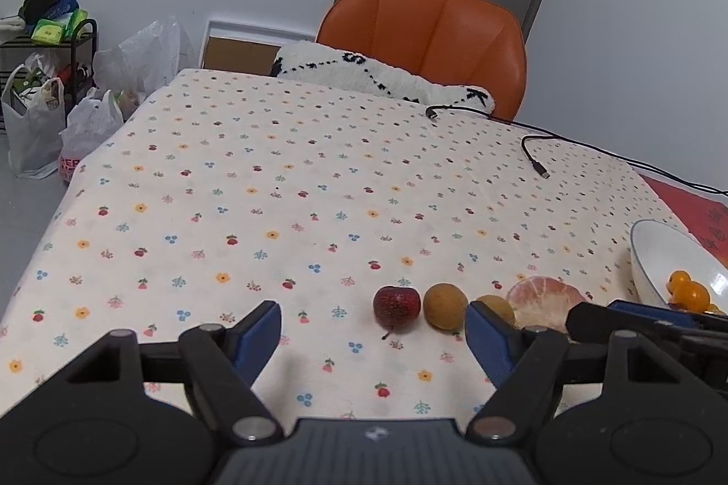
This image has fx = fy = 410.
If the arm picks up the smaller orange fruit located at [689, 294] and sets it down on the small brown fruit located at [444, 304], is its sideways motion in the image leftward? Yes
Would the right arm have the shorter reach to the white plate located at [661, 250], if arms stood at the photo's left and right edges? Yes
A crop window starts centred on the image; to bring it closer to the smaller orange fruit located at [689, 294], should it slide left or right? Right
